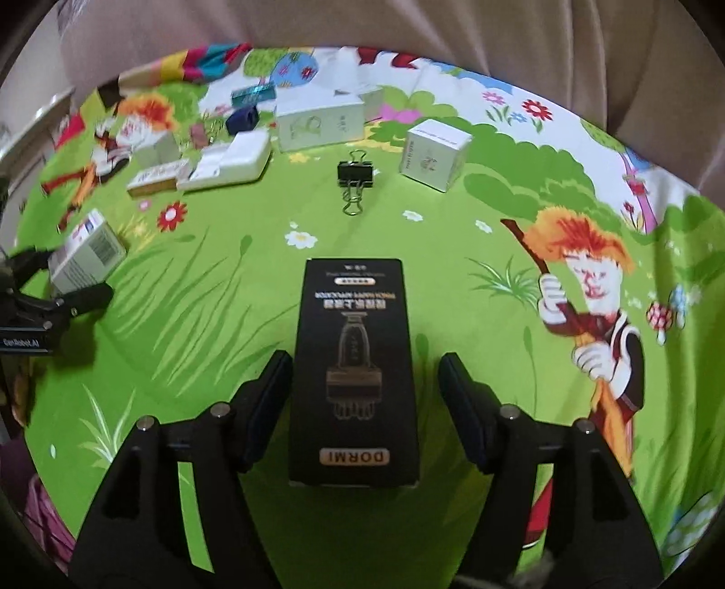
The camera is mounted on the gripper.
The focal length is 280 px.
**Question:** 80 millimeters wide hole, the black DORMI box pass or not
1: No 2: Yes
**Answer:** 2

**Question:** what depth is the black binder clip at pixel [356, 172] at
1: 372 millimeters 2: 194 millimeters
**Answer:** 2

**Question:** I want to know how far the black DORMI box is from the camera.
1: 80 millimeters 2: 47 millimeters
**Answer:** 1

